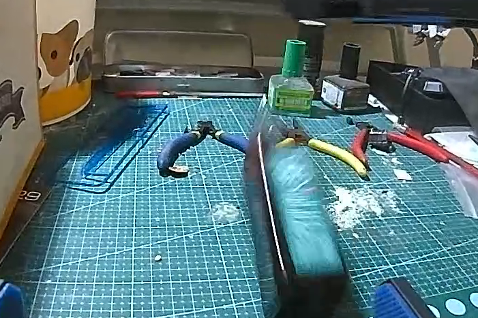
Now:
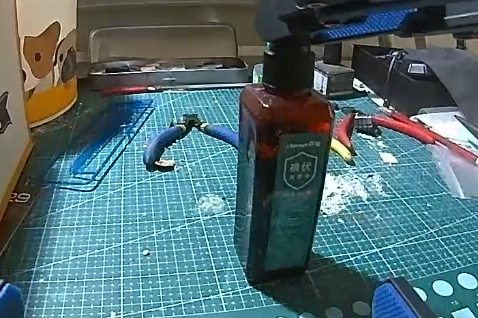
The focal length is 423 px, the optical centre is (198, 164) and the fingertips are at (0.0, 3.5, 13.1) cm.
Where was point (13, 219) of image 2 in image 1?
[22, 217]
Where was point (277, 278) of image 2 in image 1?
[292, 291]
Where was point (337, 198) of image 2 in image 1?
[351, 212]
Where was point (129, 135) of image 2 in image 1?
[143, 139]
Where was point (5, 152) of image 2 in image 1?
[17, 148]
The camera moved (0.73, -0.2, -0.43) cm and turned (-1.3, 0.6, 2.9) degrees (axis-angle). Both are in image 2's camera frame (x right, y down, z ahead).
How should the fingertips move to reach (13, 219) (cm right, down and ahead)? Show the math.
Same point in image 1: (22, 217)
Lens distortion: too large to triangulate
Depth by eye: about 25.2 cm
Right of the camera: about -11.9 cm
Down from the camera: about 3.6 cm
Offset = (right, down, depth) - fingertips = (-11.9, 3.6, 25.2) - (0.0, 3.5, 13.1) = (-11.9, 0.1, 12.1) cm
If I closed now, would that point be between the fingertips? no
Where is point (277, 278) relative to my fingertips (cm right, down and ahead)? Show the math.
Same point in image 1: (292, 291)
Lens distortion: too large to triangulate
Depth by eye: about 21.1 cm
Right of the camera: about 4.1 cm
Down from the camera: about 6.0 cm
Offset = (right, down, depth) - fingertips = (4.1, 6.0, 21.1) - (0.0, 3.5, 13.1) = (4.1, 2.5, 8.0) cm
If I closed now, would that point be between the fingertips? no
